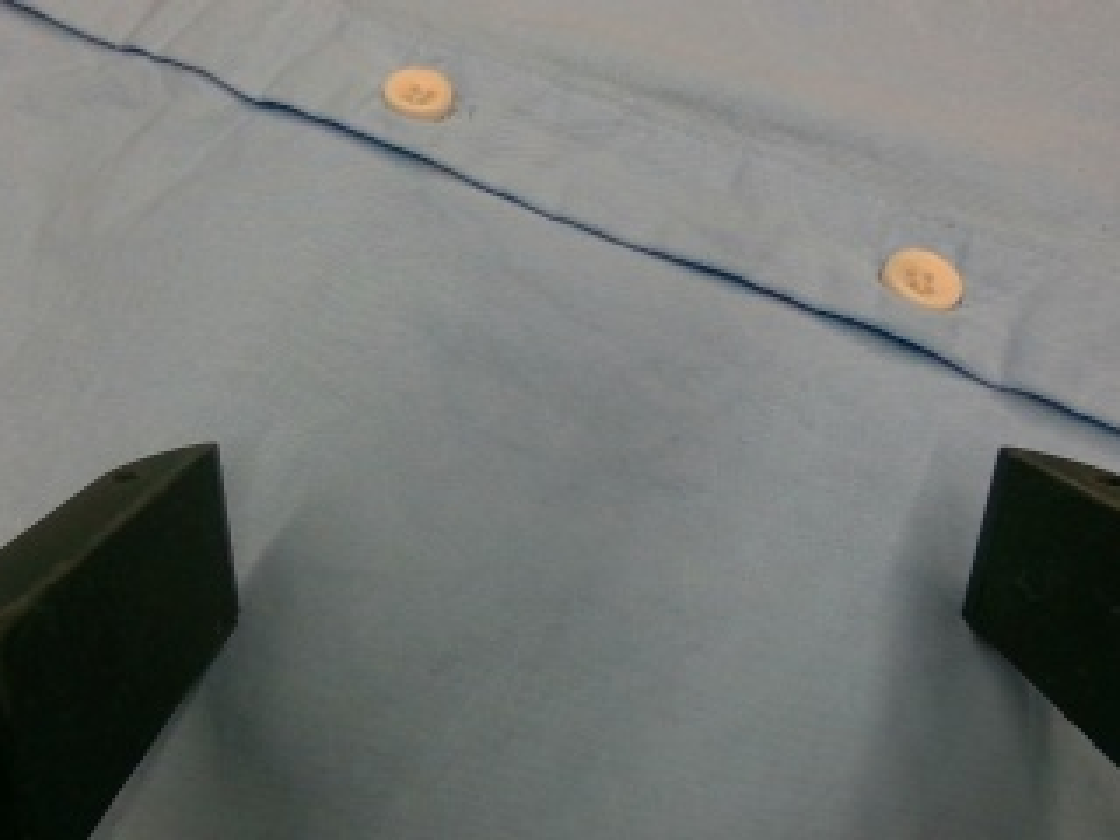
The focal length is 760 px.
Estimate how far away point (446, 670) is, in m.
0.09
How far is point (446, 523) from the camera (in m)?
0.10
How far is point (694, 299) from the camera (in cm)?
14.1
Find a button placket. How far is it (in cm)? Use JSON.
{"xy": [922, 278], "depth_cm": 14.9}
